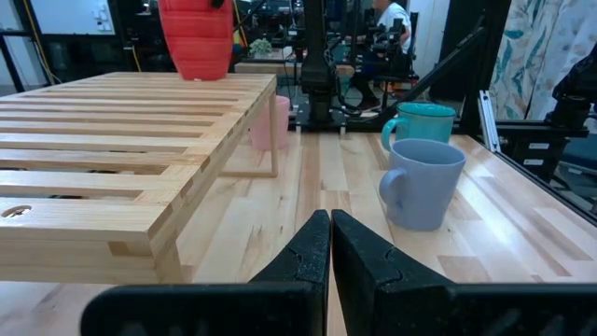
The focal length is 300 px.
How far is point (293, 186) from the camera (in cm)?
52.6
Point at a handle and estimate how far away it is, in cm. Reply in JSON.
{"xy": [393, 178], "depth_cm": 37.1}
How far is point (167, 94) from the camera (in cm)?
30.4
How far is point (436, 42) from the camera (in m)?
4.962
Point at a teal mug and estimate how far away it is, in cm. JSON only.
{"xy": [423, 121], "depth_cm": 55.1}
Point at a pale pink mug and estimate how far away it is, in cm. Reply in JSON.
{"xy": [262, 141], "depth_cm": 64.9}
